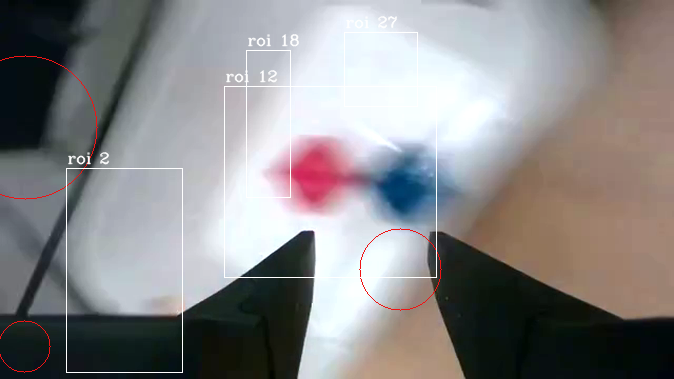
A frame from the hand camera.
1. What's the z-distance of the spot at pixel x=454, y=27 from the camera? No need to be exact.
7 in
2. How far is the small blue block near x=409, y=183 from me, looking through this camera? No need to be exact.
8 in
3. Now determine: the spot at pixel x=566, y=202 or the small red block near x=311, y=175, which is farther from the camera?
the small red block near x=311, y=175
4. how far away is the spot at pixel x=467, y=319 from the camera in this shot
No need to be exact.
3 in
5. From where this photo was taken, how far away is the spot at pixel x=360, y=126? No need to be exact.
8 in
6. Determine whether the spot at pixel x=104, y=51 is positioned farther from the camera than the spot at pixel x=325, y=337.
yes
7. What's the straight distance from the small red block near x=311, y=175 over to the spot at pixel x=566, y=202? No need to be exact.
5 in
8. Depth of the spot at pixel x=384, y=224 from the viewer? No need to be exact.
8 in
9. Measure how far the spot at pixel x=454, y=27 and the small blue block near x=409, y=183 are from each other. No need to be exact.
3 in
